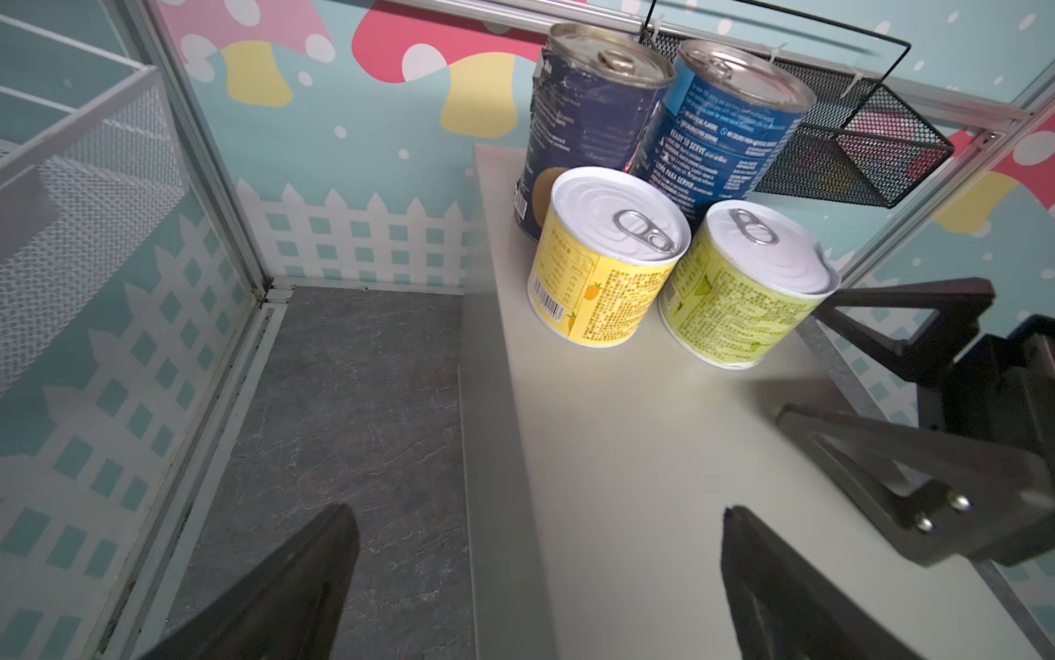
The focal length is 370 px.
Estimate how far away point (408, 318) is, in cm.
63.5
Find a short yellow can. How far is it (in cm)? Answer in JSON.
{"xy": [613, 241], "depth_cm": 17.8}
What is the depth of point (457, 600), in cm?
40.7
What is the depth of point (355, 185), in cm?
55.8
